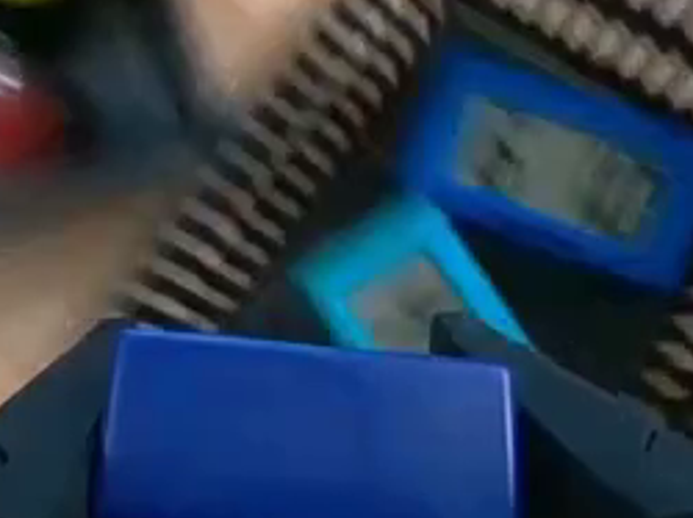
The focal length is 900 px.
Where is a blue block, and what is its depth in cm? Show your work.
Position in the image: (281, 444)
Edge pixels: (103, 438), (514, 478)
Size in the image = √((514 − 103)² + (478 − 438)²) = 413 px
Actual size ≈ 3.3 cm
Distance from the camera = focal length × actual size ÷ size in the image = 900 × 3.3 ÷ 413 = 7.2 cm
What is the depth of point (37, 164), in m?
0.23
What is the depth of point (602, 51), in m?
0.20
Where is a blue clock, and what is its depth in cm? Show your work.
Position in the image: (550, 164)
Edge pixels: (535, 244), (590, 90)
Size in the image = √((590 − 535)² + (244 − 90)²) = 164 px
Actual size ≈ 3.9 cm
Distance from the camera = focal length × actual size ÷ size in the image = 900 × 3.9 ÷ 164 = 21.4 cm
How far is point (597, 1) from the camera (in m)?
0.20
